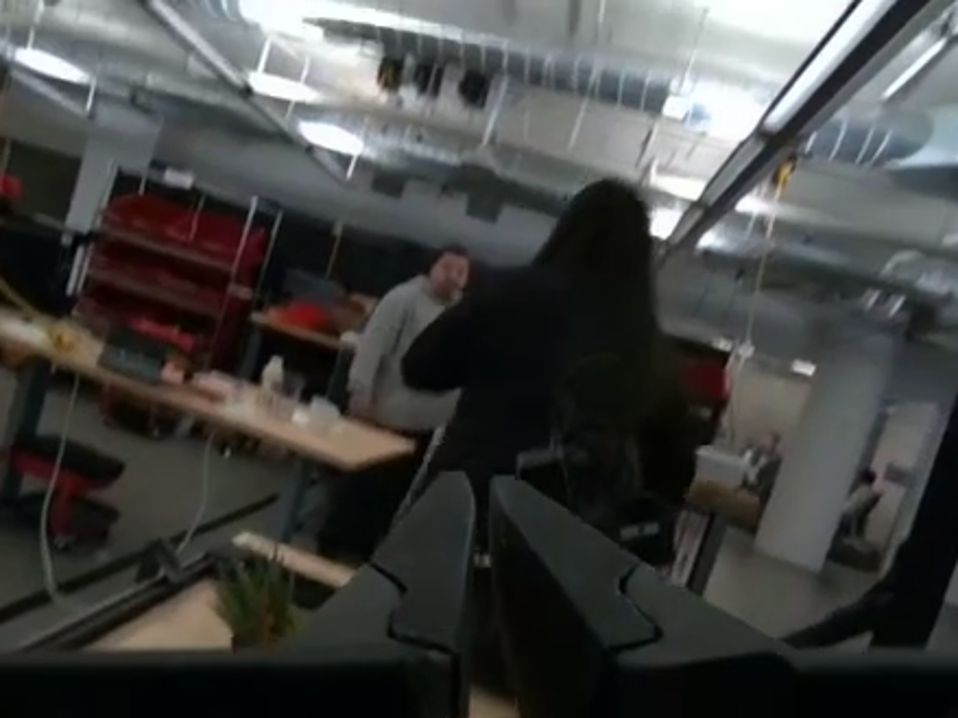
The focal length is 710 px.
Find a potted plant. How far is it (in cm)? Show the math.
Pixel: (252, 577)
Edge pixels: (217, 602), (293, 602)
Size in the image = 293 - 217 = 76 px
Real size: about 6.5 cm
Depth = focal length * real size / size in the image = 710 * 6.5 / 76 = 60.7 cm
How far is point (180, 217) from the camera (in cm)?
495.7
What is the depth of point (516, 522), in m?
0.089
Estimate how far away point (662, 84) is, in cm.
354.6
